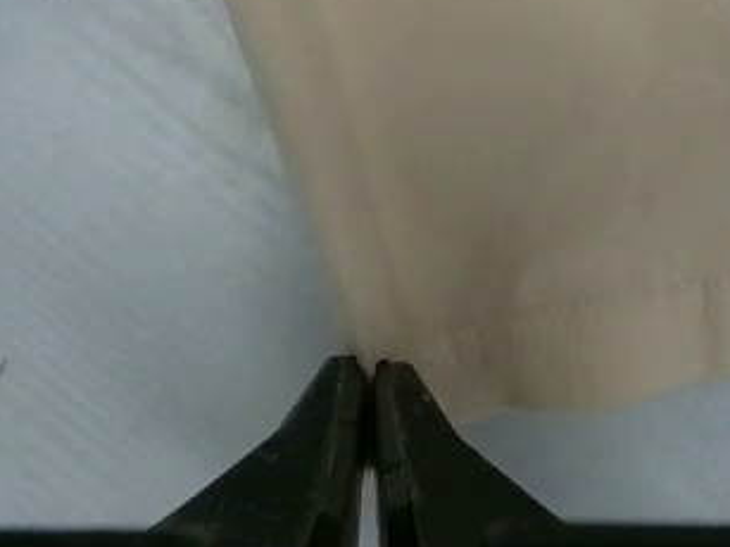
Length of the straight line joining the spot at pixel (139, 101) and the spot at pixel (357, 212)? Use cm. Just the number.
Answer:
3.8
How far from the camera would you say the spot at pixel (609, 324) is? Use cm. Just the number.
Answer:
15.0
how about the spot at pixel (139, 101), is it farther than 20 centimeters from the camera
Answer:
nope
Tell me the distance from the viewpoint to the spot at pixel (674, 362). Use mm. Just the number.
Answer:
152
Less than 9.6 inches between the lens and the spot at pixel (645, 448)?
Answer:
yep
